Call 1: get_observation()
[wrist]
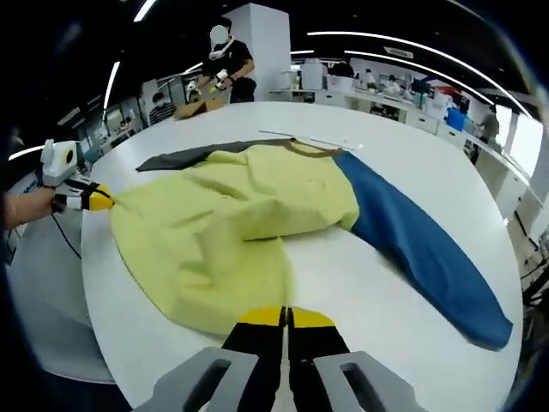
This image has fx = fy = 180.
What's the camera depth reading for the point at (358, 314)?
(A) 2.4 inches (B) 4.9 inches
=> B
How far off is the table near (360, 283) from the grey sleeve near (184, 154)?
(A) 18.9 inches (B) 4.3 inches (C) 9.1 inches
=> A
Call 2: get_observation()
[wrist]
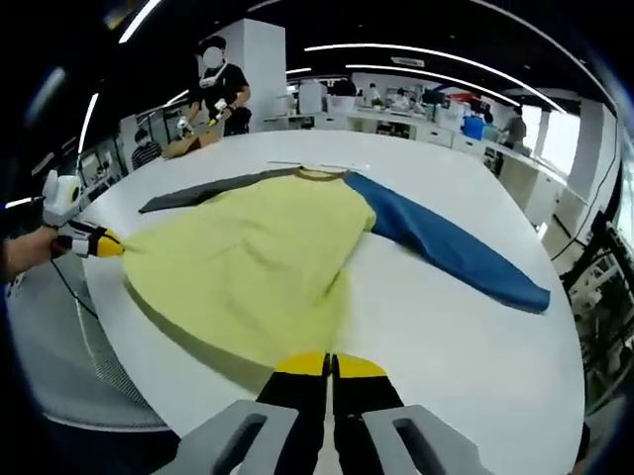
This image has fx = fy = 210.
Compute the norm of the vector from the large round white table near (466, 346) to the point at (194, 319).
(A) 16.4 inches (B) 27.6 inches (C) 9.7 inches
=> C
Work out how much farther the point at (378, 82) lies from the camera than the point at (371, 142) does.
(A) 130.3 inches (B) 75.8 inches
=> A
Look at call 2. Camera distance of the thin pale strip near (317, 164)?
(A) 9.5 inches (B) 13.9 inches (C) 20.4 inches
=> C
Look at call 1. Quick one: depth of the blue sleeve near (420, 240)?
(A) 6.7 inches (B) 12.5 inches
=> A
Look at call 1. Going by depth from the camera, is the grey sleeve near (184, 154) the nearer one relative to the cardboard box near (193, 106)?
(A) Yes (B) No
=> A
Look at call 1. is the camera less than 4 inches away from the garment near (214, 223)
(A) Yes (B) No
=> B
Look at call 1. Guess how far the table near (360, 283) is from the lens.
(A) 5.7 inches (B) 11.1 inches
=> A
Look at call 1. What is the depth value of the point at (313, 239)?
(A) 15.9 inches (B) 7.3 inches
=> B
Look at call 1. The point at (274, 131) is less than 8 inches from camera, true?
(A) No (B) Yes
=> A
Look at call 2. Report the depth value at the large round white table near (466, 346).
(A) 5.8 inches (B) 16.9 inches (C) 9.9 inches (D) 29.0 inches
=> A
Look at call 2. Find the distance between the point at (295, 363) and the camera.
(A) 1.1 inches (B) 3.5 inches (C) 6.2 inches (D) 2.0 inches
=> B
